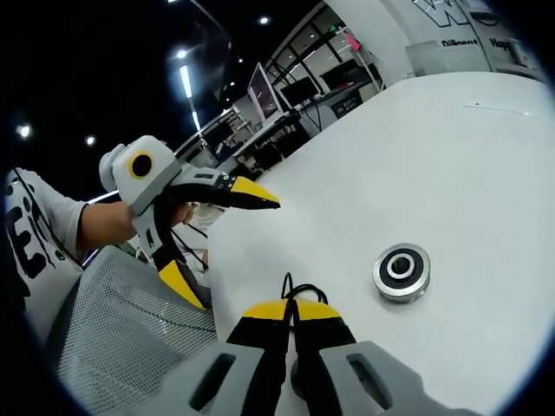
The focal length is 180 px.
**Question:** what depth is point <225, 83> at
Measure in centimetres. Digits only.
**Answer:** 64

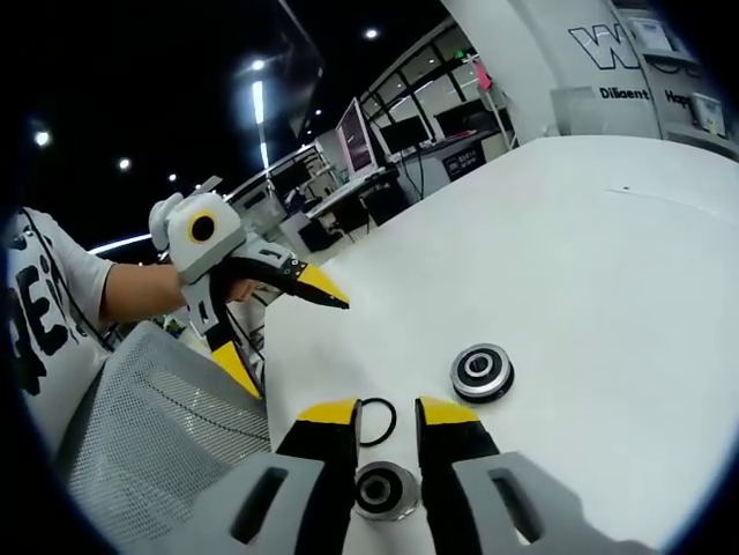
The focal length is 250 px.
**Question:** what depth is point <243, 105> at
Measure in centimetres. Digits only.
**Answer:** 227

